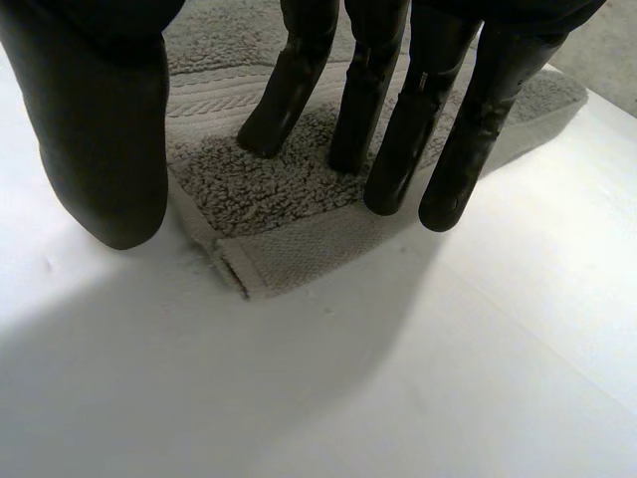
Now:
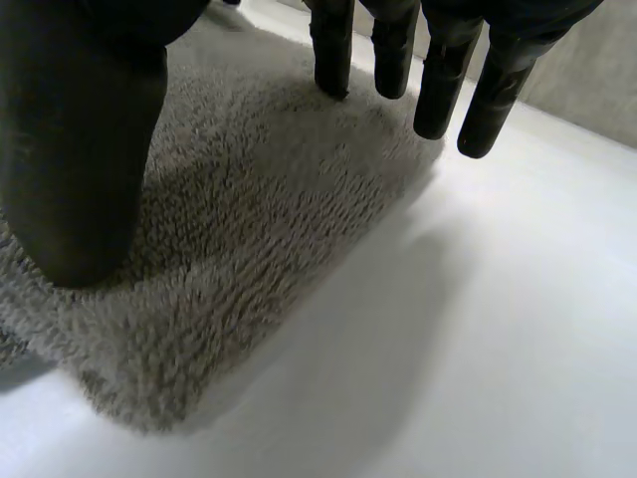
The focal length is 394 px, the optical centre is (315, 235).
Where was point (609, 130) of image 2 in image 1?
out of view
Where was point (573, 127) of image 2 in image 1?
out of view
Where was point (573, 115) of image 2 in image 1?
out of view
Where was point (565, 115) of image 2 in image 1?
out of view
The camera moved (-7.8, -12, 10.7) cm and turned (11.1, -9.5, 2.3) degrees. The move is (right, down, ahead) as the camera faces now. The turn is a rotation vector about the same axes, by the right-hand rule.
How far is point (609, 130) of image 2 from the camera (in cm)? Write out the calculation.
Same point in image 1: out of view, so can't triangulate
Depth ≈ 48.8 cm
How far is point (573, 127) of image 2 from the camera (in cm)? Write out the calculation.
Same point in image 1: out of view, so can't triangulate
Depth ≈ 47.6 cm
